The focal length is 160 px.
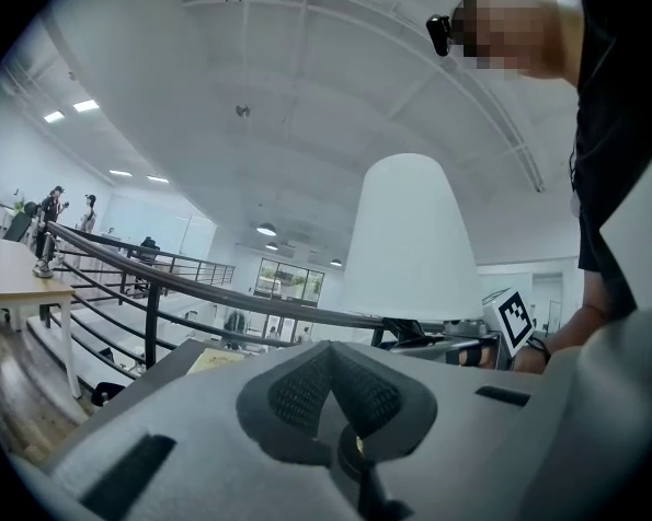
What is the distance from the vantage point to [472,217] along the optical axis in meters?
3.605

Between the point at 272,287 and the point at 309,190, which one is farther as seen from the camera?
the point at 272,287

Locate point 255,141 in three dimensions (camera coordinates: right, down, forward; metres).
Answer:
(-1.467, -2.483, 2.882)

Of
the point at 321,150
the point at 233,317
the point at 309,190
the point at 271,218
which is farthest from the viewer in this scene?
the point at 233,317

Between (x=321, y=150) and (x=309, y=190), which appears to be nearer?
(x=321, y=150)

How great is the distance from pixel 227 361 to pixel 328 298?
23.487 ft

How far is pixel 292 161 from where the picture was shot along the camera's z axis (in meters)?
3.405

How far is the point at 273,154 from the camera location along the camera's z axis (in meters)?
3.240

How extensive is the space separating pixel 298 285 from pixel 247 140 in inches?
229.55

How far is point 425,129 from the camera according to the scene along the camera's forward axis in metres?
1.972

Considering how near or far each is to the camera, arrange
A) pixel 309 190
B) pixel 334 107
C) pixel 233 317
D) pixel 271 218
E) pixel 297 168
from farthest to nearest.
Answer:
pixel 233 317
pixel 271 218
pixel 309 190
pixel 297 168
pixel 334 107

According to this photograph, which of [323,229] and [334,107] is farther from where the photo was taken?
[323,229]

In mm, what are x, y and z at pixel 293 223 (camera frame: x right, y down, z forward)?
(-1258, -1408, 6195)

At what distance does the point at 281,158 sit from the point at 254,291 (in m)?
5.644

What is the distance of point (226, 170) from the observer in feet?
11.380

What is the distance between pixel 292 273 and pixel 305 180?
173.13 inches

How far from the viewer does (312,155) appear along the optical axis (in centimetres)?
316.7

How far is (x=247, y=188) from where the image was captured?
4.536 metres

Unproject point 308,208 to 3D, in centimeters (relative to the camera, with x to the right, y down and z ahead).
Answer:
(-56.6, -167.8, 518.0)

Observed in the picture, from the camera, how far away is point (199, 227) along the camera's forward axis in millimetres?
4697

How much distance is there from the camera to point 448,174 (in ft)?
8.793

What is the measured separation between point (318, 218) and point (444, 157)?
4102 millimetres

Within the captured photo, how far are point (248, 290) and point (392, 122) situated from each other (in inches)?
295.64
